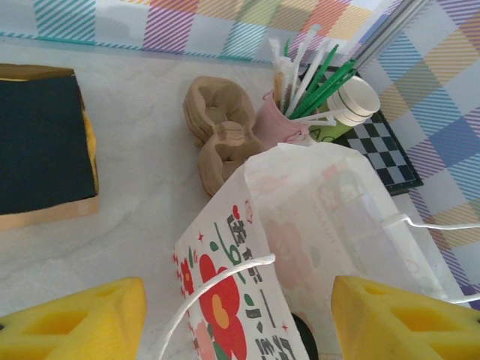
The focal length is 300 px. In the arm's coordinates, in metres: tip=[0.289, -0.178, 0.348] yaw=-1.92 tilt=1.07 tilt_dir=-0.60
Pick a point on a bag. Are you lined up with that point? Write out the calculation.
Bag: at (312, 205)
Spot straight below the gripper: (120, 345)
Gap right in the picture ≈ 0.145 m
Gap up in the picture ≈ 0.121 m
Picture right, in the arm's axes = (cos(yaw), sin(yaw)) = (cos(-1.92), sin(-1.92)) = (-0.342, -0.940)
Picture up, in the arm's axes = (-sin(yaw), cos(yaw)) = (0.940, -0.342)
Move = gap right · picture right + gap up · picture up = 0.145 · (-0.342, -0.940) + 0.121 · (0.940, -0.342) = (0.064, -0.178) m
Goal = tip + move = (0.289, -0.178) + (0.064, -0.178) = (0.353, -0.356) m
Length of the move = √(0.064² + (-0.178)²) = 0.189 m
Lined up (within 0.02 m)? 0.189 ≥ 0.02, so no
